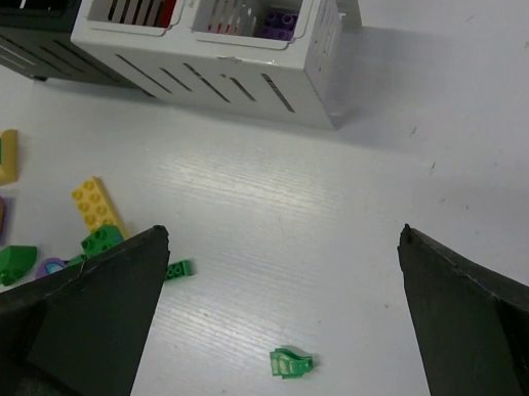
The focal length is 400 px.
Would shoving the small green brick @ 107,236 leftward bring it closer to the middle of the picture?
1: no
2: yes
=> 1
If this photo were flipped vertically, which side would the small green brick @ 107,236 be on, left or right?
1: right
2: left
=> 2
